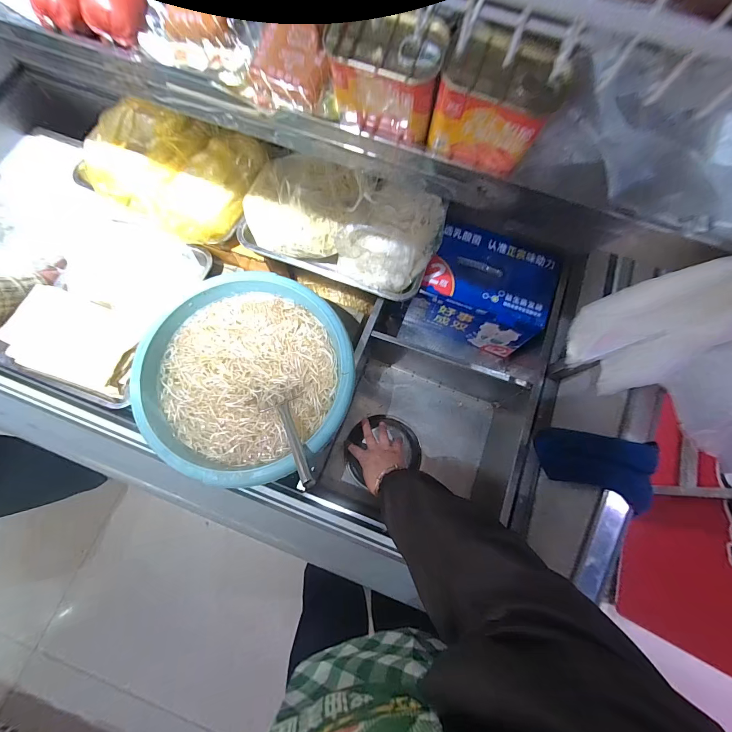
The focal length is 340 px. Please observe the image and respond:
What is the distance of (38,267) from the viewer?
0.71 meters

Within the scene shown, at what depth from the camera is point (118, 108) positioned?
0.68 metres

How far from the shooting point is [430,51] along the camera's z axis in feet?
0.88

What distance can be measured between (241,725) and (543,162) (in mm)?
1535

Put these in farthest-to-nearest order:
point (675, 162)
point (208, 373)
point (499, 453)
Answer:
point (499, 453) → point (208, 373) → point (675, 162)

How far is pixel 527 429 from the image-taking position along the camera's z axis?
654mm

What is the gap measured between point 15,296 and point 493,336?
101.4 centimetres

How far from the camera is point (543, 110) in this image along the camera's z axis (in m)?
0.26

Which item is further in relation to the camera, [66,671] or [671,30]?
[66,671]

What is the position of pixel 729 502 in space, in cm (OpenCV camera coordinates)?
(90.2, 33.9, 84.0)

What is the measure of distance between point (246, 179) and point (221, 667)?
1413 millimetres

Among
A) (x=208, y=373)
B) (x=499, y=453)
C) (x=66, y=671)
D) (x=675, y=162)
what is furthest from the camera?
(x=66, y=671)

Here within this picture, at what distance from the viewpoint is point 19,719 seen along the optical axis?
3.355 ft

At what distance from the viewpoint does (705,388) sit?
15.05 inches

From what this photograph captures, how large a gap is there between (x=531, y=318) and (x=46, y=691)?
1780 millimetres

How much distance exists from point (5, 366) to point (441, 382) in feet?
3.04

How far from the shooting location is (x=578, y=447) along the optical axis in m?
0.51

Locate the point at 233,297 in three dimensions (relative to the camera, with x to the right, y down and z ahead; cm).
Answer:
(-25.9, -13.5, 66.2)

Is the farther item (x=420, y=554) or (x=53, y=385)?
(x=53, y=385)

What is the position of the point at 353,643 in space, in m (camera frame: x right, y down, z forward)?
(-0.024, 0.522, 0.636)

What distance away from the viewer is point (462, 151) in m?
0.32

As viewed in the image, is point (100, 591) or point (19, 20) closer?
point (19, 20)

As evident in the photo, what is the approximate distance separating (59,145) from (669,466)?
1930 mm
